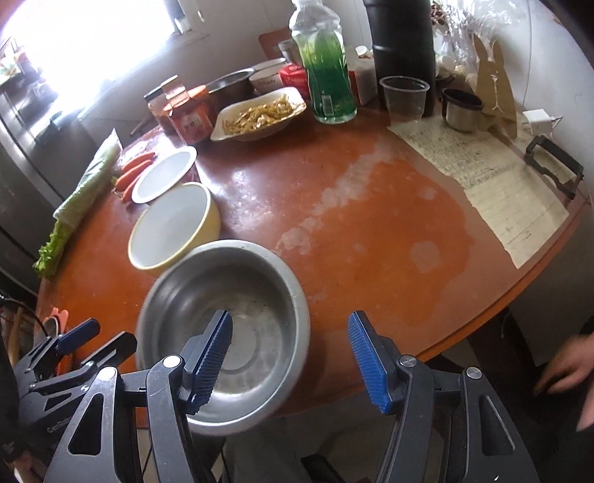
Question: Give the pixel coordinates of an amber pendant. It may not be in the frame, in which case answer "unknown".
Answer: unknown

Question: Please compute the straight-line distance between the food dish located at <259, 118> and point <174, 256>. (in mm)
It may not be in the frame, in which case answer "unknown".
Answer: 276 millimetres.

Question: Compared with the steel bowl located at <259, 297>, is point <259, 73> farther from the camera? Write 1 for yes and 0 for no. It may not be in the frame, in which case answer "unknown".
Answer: 1

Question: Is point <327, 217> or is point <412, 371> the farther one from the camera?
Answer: Point <327, 217>.

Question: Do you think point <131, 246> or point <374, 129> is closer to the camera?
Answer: Point <131, 246>.

